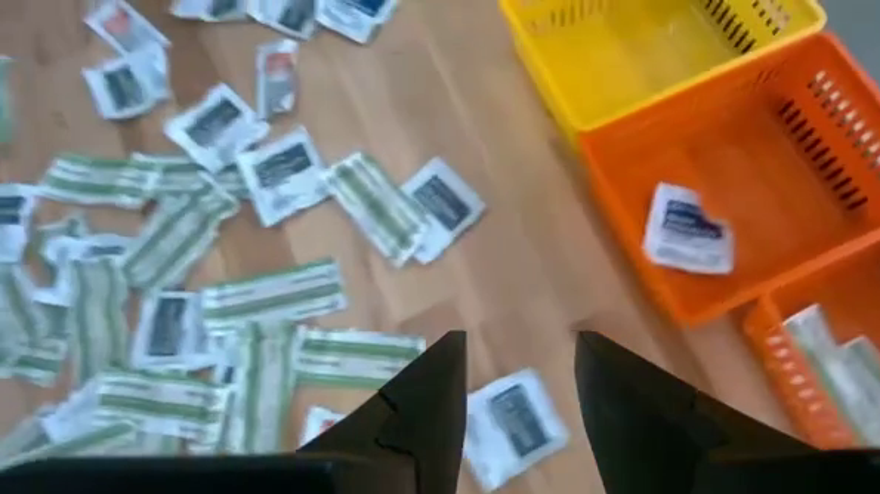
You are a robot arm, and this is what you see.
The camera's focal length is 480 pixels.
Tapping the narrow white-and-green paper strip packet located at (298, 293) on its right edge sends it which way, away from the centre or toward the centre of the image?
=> away from the centre
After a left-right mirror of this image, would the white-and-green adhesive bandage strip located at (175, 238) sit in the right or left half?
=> right
